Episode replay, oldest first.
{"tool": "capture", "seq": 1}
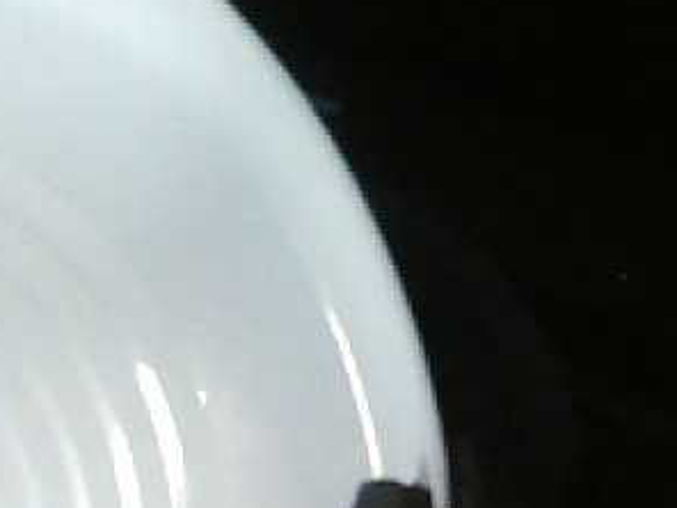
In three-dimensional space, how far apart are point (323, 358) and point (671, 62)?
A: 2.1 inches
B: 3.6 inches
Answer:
B
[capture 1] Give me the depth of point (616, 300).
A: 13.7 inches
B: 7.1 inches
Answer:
B
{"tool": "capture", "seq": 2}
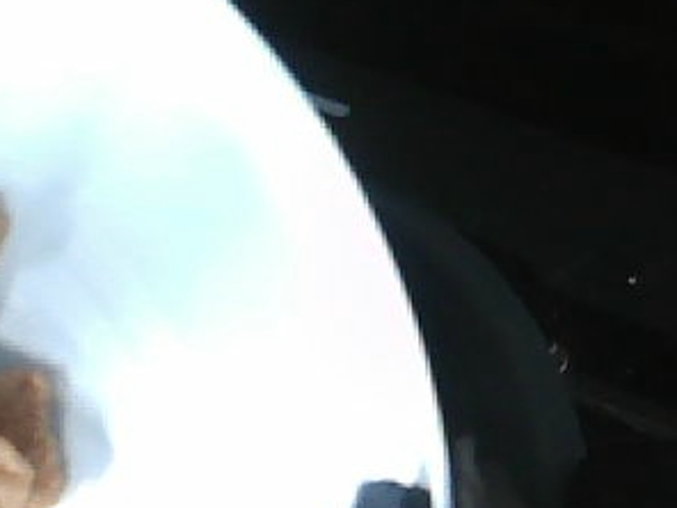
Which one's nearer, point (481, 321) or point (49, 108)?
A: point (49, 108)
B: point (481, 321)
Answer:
A
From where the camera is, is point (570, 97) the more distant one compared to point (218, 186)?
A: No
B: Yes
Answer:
B
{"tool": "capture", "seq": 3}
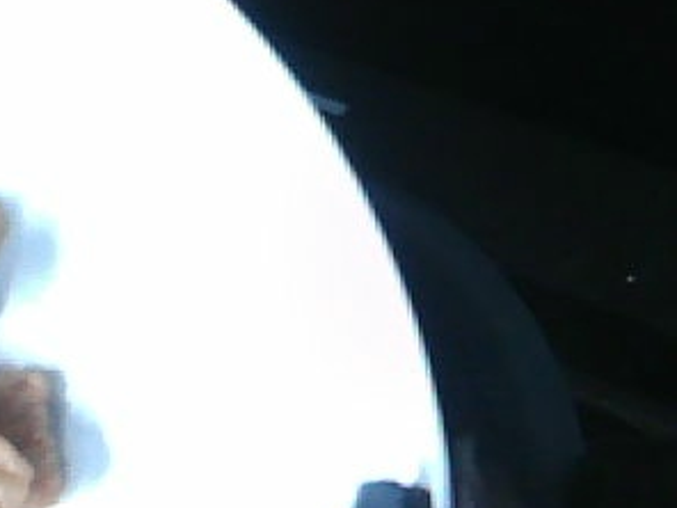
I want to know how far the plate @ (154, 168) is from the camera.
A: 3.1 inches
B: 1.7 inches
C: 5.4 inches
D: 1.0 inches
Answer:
C
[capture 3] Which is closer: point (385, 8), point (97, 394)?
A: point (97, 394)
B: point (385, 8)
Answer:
A
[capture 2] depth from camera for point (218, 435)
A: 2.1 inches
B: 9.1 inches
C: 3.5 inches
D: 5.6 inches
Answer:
D
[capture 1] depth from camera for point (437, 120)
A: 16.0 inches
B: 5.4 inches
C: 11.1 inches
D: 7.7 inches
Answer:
D
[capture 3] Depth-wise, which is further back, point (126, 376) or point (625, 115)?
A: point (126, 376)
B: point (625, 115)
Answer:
B
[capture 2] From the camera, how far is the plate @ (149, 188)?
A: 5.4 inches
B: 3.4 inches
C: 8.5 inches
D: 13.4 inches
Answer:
A
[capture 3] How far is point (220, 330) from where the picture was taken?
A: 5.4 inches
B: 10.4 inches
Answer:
A
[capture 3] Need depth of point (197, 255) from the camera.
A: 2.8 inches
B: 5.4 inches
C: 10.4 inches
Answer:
B
